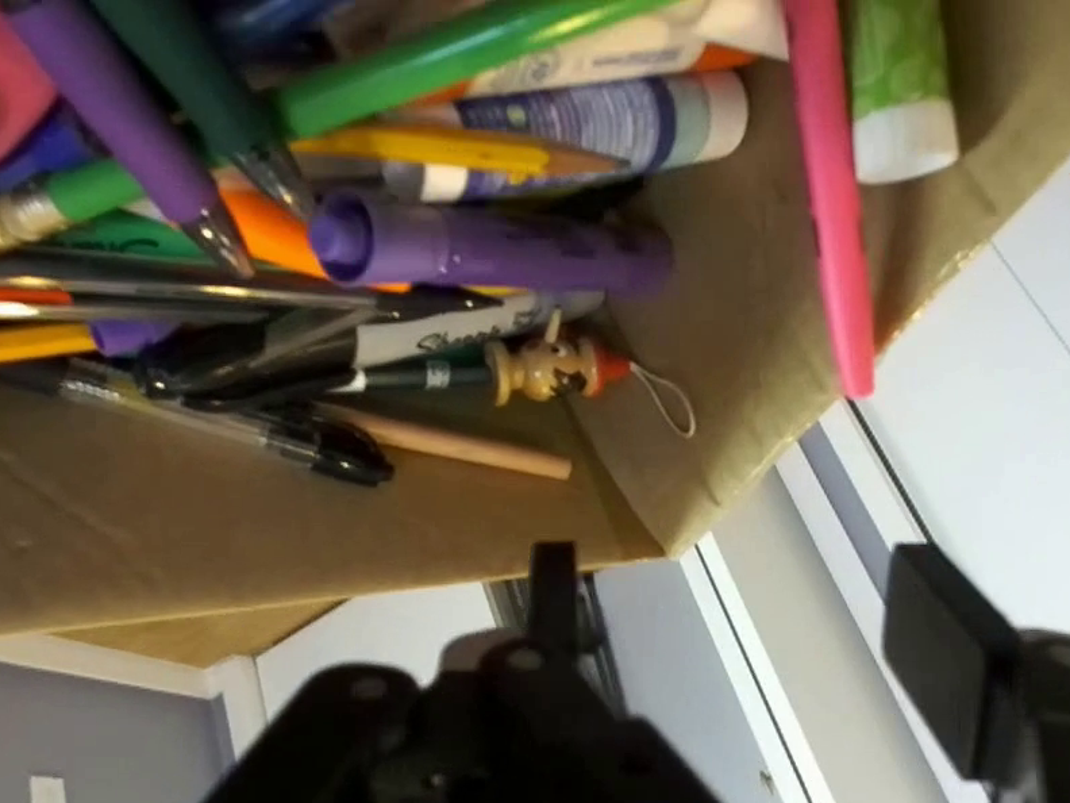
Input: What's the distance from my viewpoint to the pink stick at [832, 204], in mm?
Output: It's roughly 188 mm from the lens.
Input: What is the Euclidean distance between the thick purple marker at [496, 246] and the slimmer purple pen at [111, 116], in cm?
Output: 8.7 cm
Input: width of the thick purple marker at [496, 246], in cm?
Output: Close to 1.7 cm.
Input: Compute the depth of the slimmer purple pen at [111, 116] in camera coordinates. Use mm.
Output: Roughly 158 mm.
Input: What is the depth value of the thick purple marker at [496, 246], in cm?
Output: Roughly 22.3 cm.
